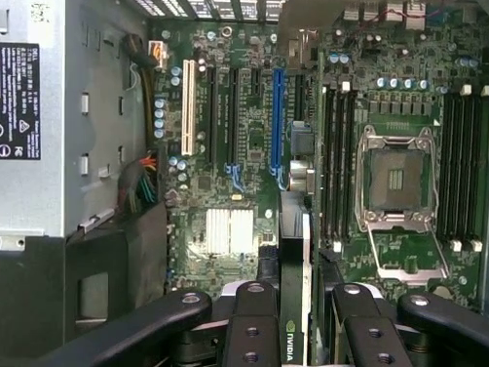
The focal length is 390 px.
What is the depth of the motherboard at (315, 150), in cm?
37.2
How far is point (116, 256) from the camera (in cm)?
24.3
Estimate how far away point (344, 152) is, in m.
0.365
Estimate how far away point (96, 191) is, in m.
0.257
